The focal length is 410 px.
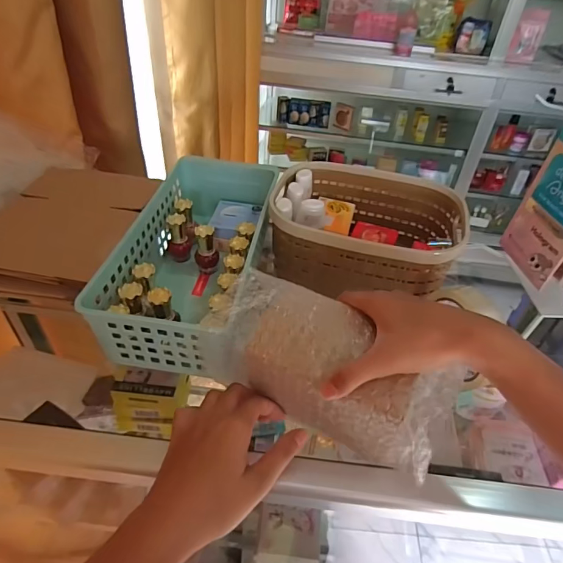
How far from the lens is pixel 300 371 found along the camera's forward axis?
0.32 meters

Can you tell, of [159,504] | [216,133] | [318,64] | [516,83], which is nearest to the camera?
[159,504]

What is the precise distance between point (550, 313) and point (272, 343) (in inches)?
12.37

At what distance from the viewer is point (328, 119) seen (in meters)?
1.76

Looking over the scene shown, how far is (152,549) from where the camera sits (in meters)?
0.26

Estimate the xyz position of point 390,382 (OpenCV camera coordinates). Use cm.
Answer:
(8.0, 7.4, 30.3)

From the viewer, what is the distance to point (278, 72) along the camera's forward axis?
175.2 cm

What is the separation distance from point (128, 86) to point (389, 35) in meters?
1.33

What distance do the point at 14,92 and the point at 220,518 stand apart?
0.60 metres

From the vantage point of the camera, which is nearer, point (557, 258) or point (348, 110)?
point (557, 258)

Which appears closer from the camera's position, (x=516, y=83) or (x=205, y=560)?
(x=205, y=560)

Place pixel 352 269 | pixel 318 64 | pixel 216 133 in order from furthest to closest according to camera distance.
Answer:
pixel 318 64, pixel 216 133, pixel 352 269

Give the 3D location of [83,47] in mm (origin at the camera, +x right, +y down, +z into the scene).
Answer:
(-280, -331, 587)

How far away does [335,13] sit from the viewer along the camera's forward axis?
1765 millimetres

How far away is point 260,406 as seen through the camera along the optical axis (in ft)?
1.13

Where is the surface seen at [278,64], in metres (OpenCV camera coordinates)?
(-0.011, -0.908, 1.737)

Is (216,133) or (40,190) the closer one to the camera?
(40,190)

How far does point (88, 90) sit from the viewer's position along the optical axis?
0.62 m

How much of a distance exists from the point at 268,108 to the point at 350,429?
2008 mm

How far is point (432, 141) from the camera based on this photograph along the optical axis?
1753mm

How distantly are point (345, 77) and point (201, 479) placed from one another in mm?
1721

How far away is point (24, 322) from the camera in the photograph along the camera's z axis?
0.81 meters

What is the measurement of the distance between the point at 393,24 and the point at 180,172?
1479 millimetres
